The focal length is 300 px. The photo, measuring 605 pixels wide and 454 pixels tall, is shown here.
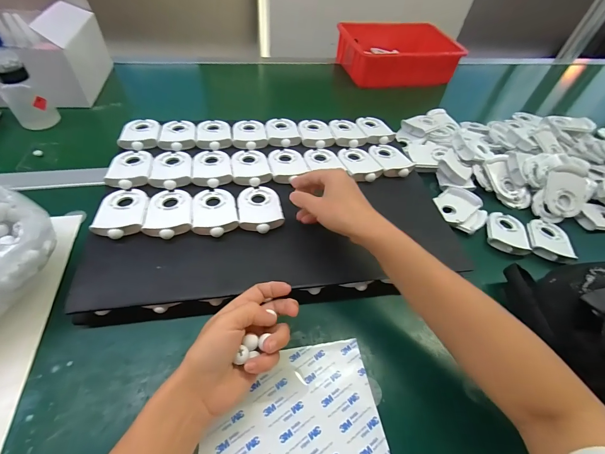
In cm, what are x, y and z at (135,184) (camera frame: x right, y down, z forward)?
(-24.1, -6.1, 43.6)

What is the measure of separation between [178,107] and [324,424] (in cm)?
194.4

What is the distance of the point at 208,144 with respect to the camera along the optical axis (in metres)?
0.500

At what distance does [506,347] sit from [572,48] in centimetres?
139.4

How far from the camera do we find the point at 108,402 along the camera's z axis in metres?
0.290

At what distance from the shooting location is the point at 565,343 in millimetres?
334

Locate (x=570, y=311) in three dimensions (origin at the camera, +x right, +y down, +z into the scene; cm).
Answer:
(30.1, 9.5, 33.9)

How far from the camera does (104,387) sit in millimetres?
301

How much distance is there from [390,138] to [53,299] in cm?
56.2

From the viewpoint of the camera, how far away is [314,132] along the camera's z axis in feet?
1.816

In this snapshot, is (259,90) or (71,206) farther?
(259,90)

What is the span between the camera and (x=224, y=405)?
25.8cm

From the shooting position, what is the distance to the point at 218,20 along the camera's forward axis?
5.691 ft

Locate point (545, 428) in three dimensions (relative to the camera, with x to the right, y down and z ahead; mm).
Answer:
(191, 158, 238)

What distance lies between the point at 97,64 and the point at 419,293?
0.794 meters

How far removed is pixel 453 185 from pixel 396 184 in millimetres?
109

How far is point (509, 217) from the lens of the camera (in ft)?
1.651

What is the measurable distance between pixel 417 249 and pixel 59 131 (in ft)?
2.304

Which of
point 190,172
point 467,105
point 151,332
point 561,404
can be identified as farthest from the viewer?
point 467,105

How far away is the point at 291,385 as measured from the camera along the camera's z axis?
317 mm

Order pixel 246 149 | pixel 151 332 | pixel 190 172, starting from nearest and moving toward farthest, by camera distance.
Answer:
pixel 151 332 < pixel 190 172 < pixel 246 149

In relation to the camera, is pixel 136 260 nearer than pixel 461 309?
No

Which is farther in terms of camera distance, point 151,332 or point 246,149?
point 246,149
